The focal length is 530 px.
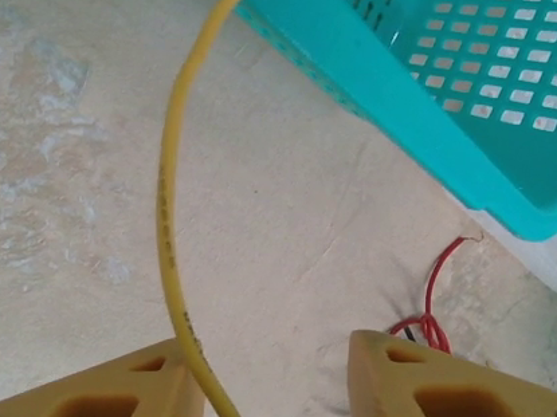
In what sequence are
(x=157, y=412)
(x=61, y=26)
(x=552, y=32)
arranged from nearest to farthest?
(x=157, y=412) < (x=61, y=26) < (x=552, y=32)

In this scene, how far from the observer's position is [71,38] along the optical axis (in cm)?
17.9

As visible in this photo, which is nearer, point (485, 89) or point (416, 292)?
point (485, 89)

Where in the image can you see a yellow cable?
[168, 183]

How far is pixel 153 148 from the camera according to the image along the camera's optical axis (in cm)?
20.8

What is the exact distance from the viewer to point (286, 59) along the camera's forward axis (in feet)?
0.775

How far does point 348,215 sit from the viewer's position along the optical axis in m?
0.285

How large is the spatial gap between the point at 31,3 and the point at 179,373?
146 millimetres

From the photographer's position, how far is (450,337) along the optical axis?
37.6 centimetres

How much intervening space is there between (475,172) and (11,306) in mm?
166

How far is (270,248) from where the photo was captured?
0.258 meters

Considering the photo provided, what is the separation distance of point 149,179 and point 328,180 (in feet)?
0.321

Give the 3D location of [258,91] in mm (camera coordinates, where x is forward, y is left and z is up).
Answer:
(231, 9, 52)

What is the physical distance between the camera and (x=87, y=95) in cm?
18.7

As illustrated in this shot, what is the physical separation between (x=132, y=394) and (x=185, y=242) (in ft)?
0.513

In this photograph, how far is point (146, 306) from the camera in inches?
8.81

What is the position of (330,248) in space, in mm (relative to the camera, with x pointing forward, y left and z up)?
(283, -28, -21)

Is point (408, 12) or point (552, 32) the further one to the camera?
point (408, 12)
